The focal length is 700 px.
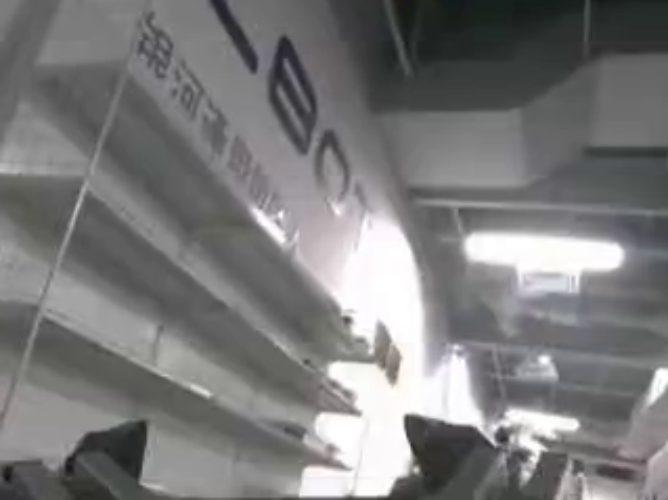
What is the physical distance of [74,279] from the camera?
6.761 feet

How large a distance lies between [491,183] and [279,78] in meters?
3.00

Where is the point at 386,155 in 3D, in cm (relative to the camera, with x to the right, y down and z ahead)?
(38.7, -72.4, 549.0)

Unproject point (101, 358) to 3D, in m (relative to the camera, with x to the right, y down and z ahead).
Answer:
(-0.634, 0.296, 1.823)

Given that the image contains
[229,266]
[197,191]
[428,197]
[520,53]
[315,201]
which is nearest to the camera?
[197,191]

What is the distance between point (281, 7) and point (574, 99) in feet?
8.83

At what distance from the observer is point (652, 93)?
5.17 metres

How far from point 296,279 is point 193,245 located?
606 mm

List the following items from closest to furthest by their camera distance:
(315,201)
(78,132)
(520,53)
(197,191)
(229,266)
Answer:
(78,132) → (197,191) → (229,266) → (315,201) → (520,53)

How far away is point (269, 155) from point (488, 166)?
9.140 ft

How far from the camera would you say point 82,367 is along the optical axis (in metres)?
1.96

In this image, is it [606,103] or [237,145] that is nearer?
[237,145]

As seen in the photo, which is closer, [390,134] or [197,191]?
[197,191]

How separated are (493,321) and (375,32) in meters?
4.39

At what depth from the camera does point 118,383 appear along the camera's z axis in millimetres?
2115

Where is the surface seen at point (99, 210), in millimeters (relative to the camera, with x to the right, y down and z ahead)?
(-619, -105, 1775)

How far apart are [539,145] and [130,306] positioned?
3999mm

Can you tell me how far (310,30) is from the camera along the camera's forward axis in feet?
12.64

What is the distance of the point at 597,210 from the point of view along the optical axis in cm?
625.7

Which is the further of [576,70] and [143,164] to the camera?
[576,70]

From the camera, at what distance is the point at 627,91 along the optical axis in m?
5.19

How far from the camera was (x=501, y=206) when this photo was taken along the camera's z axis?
20.971ft

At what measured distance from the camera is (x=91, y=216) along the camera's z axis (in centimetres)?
181.1
